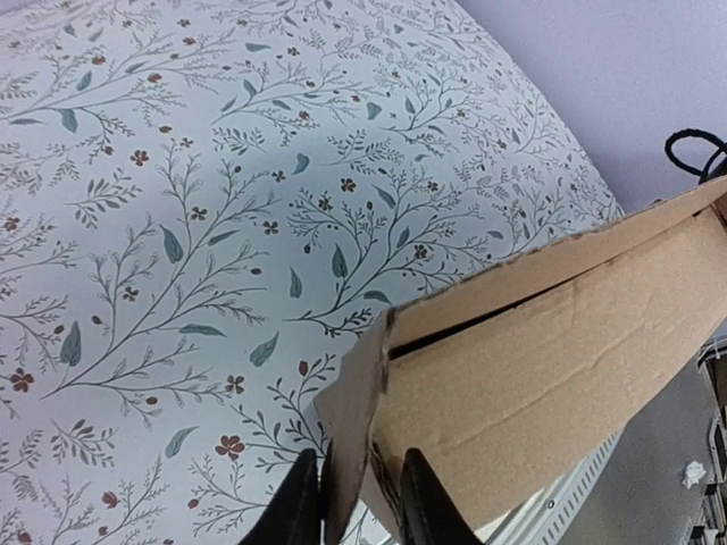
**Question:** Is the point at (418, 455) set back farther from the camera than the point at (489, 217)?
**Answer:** no

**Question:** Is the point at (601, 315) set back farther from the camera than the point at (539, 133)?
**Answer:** no

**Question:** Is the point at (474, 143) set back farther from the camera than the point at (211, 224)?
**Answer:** yes

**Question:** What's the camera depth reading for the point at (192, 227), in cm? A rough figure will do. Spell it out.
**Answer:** twenty-nine centimetres

